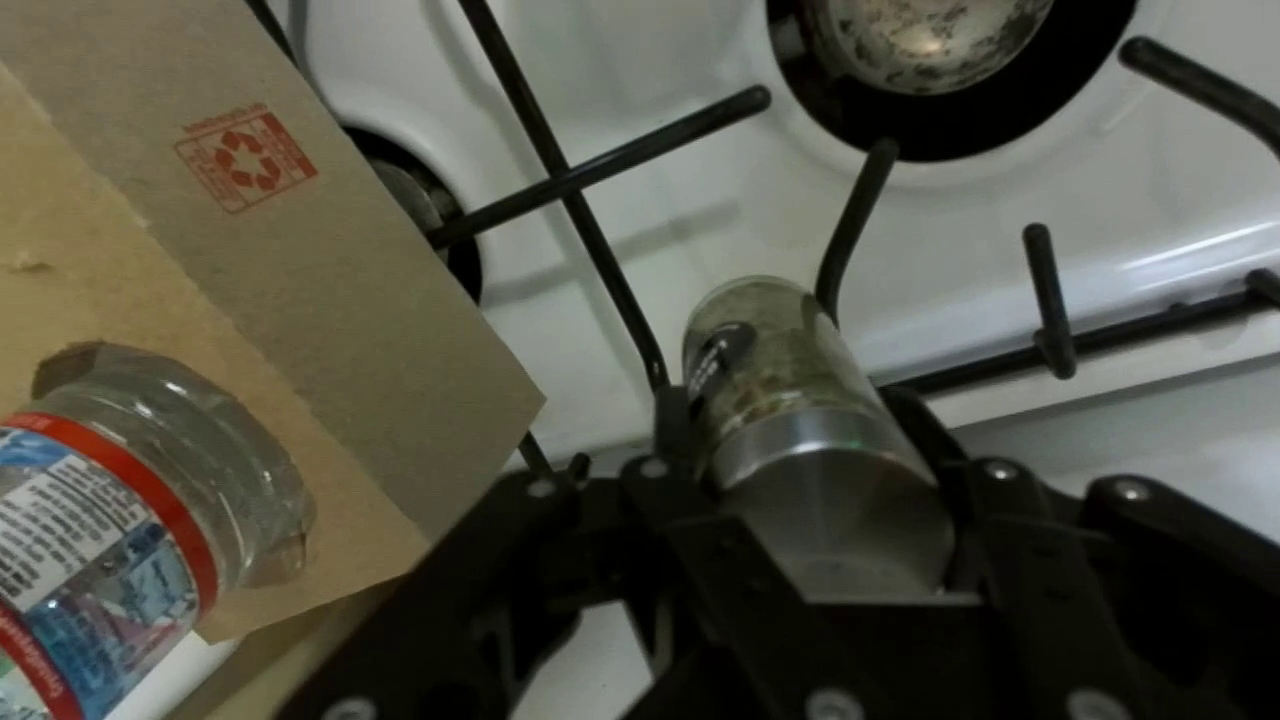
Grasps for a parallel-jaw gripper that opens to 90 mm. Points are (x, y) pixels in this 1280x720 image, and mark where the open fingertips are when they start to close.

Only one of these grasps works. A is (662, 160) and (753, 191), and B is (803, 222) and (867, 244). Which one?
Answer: B

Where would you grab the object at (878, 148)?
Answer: [[801, 183], [896, 213]]

